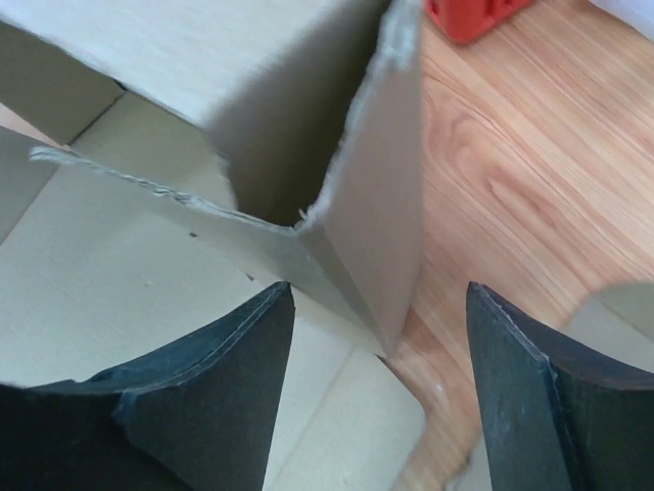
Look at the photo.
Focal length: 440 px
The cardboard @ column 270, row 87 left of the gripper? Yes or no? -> Yes
